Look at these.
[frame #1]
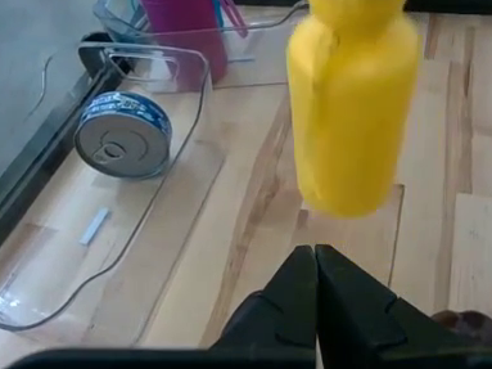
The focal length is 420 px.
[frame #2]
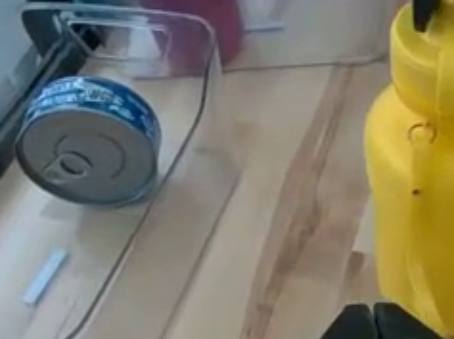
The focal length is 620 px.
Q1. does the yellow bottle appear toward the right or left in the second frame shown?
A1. right

